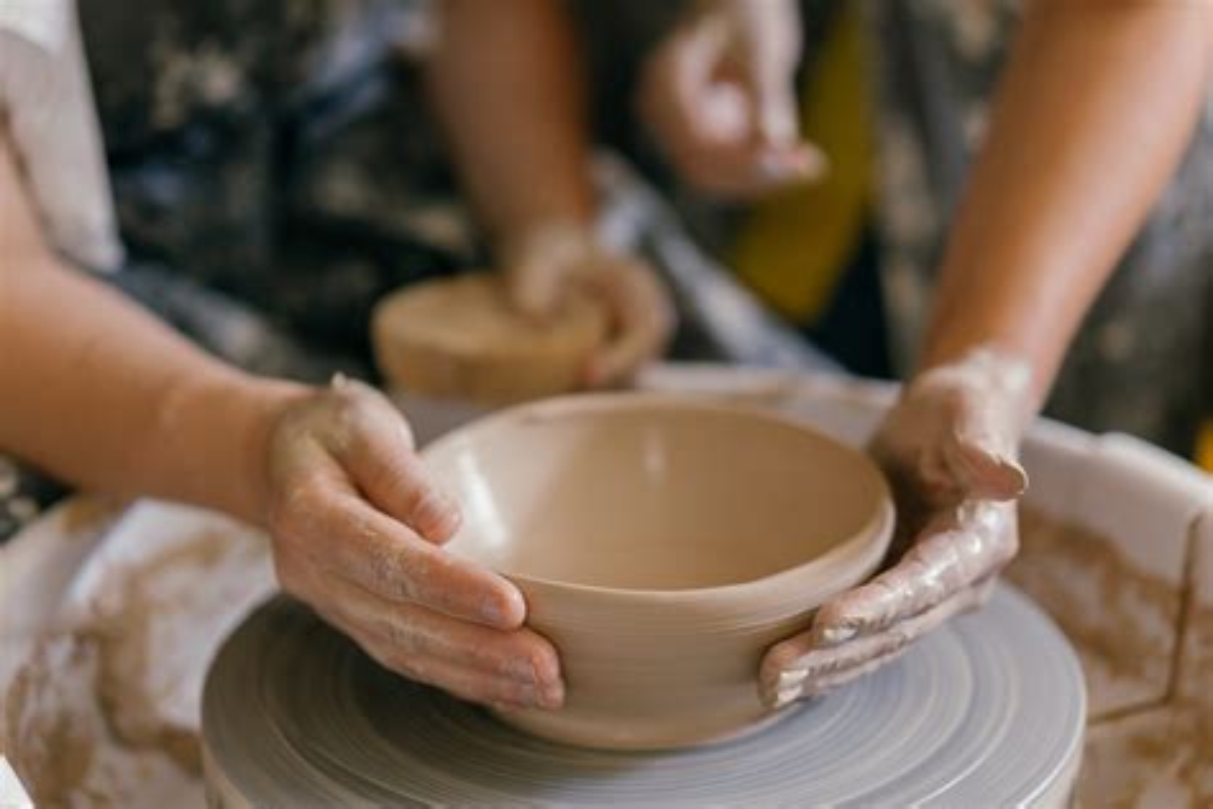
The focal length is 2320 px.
The distance between the lens and pixel 403,587 is 0.75 m.
The estimated depth of the clay bowl located at 658,549 from the camera is 0.91 m.
Measured from the camera, pixel 239,282 is 1.13 m away.
